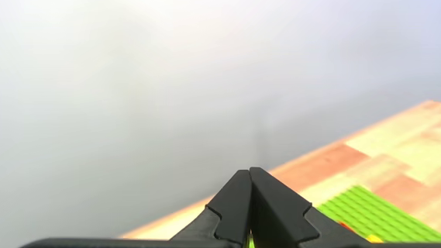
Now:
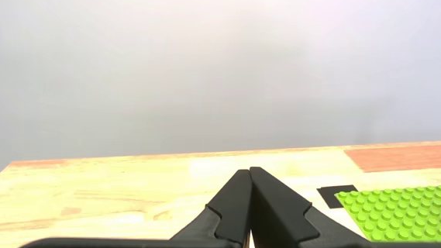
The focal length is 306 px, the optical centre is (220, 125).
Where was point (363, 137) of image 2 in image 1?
[260, 136]
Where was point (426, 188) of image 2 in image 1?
hidden
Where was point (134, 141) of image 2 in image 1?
[43, 214]
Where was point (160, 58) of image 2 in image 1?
[46, 125]
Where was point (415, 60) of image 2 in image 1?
[283, 62]
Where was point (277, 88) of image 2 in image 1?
[173, 119]
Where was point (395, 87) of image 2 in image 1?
[274, 88]
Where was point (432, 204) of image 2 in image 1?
hidden
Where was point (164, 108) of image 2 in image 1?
[66, 172]
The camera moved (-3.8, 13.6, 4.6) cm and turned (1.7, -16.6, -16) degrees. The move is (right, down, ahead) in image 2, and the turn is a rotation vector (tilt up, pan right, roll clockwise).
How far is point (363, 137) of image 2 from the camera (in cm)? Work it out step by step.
In image 1: (260, 136)
Lens distortion: small
Corrected for the turn = (260, 136) rotated by (-1.7, 16.6, 16) degrees = (349, 171)
Parallax in y = 171 − 137 = 34 px
Pixels from centre = 171 − 125 = 46 px
Depth = (focal length × move down − pixels from centre × move ahead) ÷ parallax = (306 × 13.6 − 46 × 4.6) ÷ 34 = (4161.6 − 211.6) ÷ 34 = 3950 ÷ 34 = 116.2 cm
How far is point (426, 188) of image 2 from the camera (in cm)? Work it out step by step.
In image 1: hidden, so can't triangulate
Estimated depth ≈ 41.9 cm
